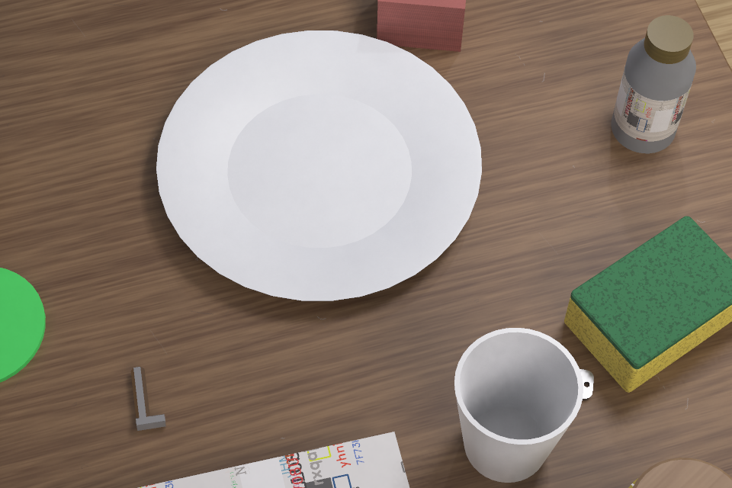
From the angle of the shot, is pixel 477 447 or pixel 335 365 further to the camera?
pixel 335 365

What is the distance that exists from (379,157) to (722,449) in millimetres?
304

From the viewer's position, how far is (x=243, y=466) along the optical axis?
93.8 centimetres

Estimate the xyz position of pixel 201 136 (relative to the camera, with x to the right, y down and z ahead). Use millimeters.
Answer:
(-114, -75, 1073)

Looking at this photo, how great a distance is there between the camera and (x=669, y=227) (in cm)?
100.5

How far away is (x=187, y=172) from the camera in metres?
1.056

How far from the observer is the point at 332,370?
99.4 centimetres

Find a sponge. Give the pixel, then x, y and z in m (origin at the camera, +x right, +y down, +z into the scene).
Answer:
(653,303), at (0.181, 0.038, 0.976)

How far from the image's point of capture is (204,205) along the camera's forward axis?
41.11 inches

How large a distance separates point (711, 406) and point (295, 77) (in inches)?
14.51

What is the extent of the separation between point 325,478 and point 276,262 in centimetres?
16.0

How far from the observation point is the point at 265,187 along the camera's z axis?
1060 mm

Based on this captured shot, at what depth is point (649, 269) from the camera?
98.9 cm

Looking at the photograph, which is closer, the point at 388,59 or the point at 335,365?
the point at 335,365

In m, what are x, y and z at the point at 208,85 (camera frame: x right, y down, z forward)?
(-0.111, -0.111, 1.090)

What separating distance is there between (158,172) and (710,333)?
0.382 m

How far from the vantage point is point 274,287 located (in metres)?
1.007

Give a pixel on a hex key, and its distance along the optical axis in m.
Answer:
[143,402], 0.973 m

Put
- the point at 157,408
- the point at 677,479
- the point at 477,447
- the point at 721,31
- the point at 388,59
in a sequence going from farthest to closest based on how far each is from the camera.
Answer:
the point at 721,31
the point at 388,59
the point at 157,408
the point at 477,447
the point at 677,479
